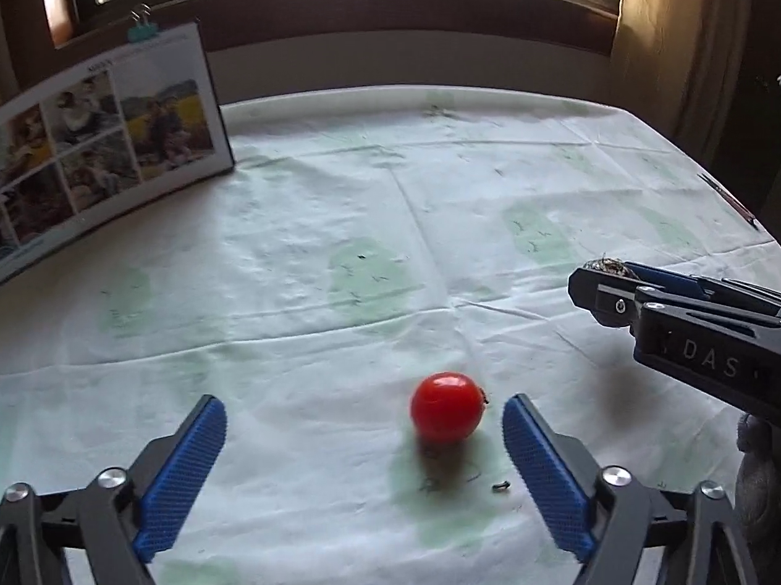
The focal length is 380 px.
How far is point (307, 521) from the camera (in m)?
0.126
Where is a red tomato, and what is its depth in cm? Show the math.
Pixel: (449, 403)
Edge pixels: (410, 407), (484, 407)
Apparent span = 484 - 410 = 74 px
True span: about 2.9 cm
Depth = focal length * true span / apparent span = 380 * 2.9 / 74 = 14.9 cm
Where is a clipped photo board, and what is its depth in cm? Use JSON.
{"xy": [126, 128], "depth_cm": 24.3}
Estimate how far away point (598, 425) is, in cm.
14.5
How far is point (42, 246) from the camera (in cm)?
23.7
